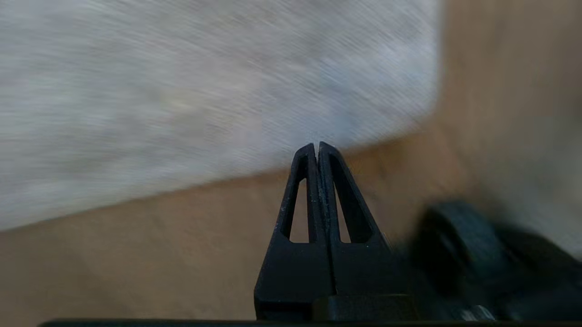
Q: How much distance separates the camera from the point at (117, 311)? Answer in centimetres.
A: 51.2 cm.
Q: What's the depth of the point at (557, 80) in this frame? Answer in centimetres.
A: Roughly 40.5 cm from the viewpoint.
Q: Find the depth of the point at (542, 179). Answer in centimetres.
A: Approximately 52.4 cm.
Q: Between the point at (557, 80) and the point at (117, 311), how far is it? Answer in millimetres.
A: Best guess: 774 mm.
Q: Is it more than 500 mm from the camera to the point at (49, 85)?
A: no
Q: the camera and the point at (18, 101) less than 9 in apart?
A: no
